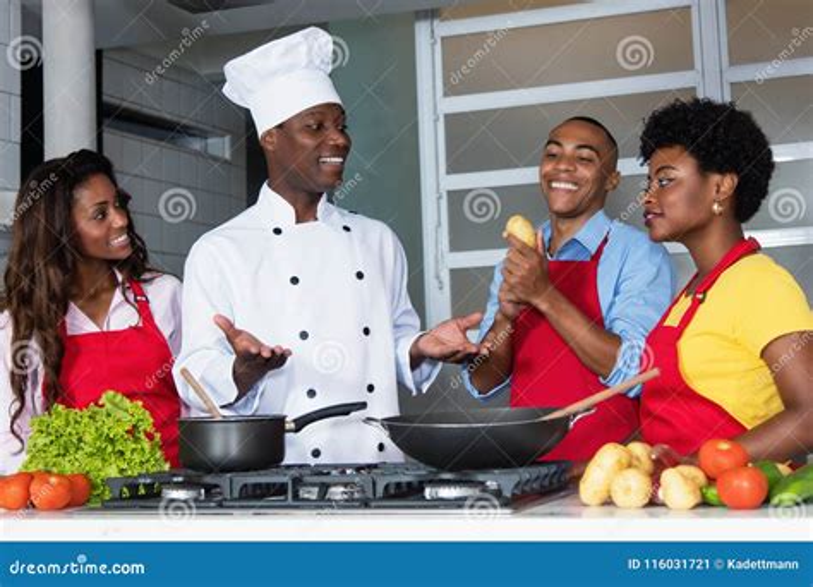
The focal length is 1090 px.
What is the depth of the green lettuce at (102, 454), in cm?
196.0
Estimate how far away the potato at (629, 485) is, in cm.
156.6
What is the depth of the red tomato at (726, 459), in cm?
157.7
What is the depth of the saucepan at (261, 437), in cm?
180.6
